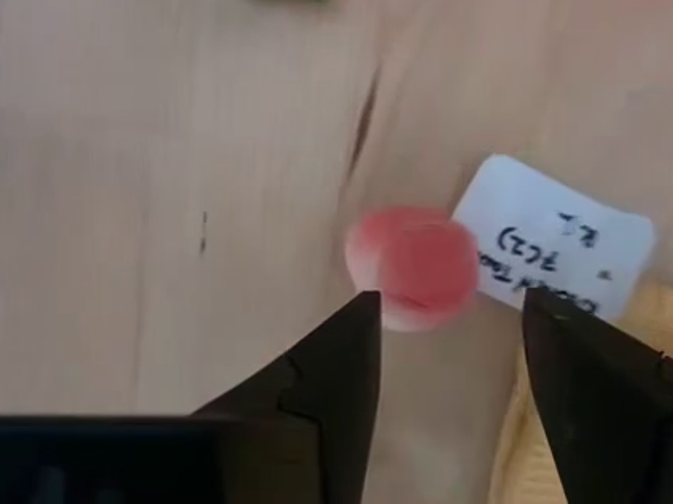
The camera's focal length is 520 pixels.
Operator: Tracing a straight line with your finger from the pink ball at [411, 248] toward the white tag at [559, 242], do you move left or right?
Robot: Right
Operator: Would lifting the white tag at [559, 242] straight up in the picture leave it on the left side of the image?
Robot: No
